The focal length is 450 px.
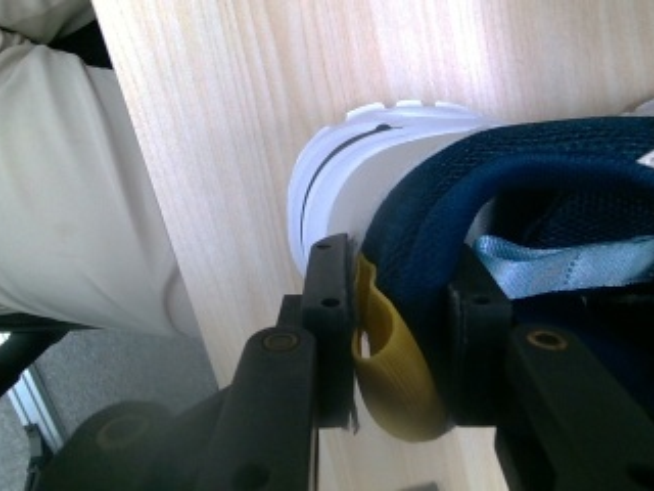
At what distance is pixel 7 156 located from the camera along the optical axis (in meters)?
0.290

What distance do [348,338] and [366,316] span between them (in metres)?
0.012

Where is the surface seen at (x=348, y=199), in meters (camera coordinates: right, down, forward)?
(0.007, -0.015, 0.144)

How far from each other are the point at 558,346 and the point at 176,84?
0.567 ft

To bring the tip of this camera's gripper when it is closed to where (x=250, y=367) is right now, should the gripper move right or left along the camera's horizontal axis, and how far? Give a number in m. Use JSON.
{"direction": "left", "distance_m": 0.026}

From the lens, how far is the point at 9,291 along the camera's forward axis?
30.8cm

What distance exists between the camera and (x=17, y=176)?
288mm

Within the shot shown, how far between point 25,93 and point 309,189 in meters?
0.248

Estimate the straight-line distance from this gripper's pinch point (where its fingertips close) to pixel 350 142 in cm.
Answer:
6.9

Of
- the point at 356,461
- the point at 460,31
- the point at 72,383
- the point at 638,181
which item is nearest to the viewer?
the point at 638,181

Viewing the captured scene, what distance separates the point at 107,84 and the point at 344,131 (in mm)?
223

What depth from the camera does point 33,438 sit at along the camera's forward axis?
1057 millimetres

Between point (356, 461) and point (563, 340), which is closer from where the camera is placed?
point (563, 340)

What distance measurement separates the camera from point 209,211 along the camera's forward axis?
0.197 meters

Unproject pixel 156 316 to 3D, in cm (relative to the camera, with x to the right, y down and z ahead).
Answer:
(-11.0, 4.6, 29.1)

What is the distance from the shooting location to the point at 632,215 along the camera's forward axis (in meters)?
0.104

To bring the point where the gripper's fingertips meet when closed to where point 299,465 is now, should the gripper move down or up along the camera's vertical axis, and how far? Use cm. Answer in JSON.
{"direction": "down", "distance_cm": 1.8}

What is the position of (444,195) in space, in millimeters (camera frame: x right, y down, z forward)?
(25, -10, 91)

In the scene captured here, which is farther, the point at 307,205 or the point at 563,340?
the point at 307,205

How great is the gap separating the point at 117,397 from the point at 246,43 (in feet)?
3.457

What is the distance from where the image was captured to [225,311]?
209 millimetres

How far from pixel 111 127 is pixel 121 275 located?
0.096 metres

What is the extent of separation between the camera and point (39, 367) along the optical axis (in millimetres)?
1044

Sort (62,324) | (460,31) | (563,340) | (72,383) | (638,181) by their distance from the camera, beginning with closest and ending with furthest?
(563,340)
(638,181)
(460,31)
(62,324)
(72,383)

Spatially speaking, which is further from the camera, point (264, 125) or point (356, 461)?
point (356, 461)

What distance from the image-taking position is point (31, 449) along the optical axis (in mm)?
1066

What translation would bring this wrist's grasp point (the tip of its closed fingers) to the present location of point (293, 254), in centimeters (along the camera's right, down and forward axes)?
(-2.8, -0.2, 8.1)
